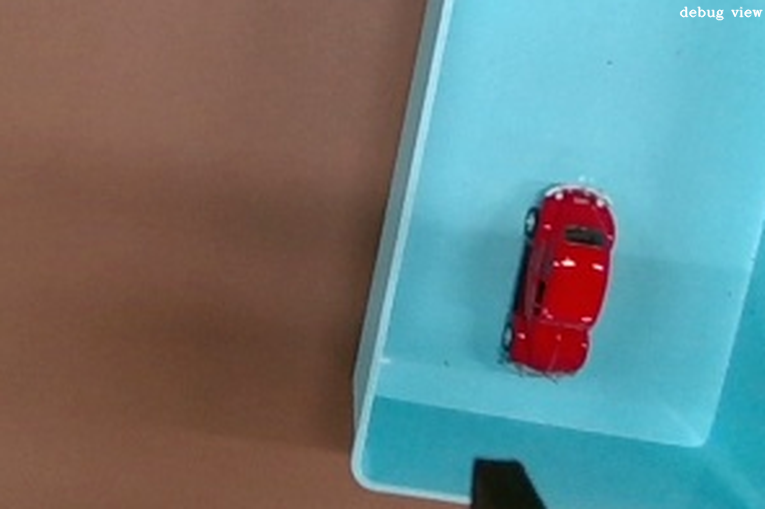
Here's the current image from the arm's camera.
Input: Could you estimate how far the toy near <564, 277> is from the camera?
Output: about 543 millimeters
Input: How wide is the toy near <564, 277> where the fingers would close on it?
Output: about 47 millimeters
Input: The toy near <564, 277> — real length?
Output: about 110 millimeters
